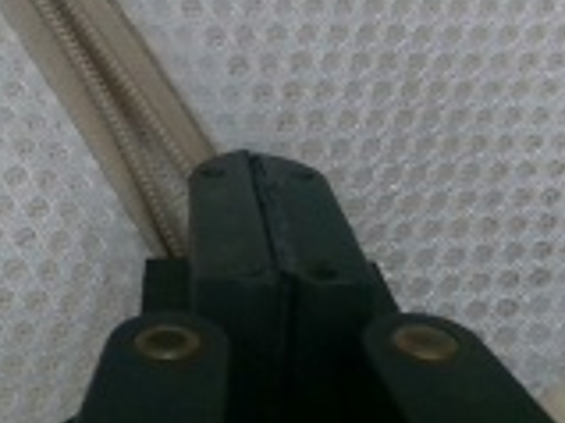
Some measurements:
Is it pixel x=268, y=311 or pixel x=47, y=318 that's closer to the camera?
pixel x=268, y=311
How far does the camera sit from pixel x=470, y=154 in centimetres?
10.5
Less than 6.1 cm from the camera: is that where pixel x=26, y=325 is?
No
If I'm looking through this camera, how far away is pixel x=527, y=371 in centimetres?
10.7
depth from camera for pixel x=254, y=407
Measure in centimetres.
7.6
Pixel x=254, y=407 is how far from pixel x=268, y=311 in centimetres?
1.0
How far back from the lens is pixel x=136, y=307 in centimetres?
9.6
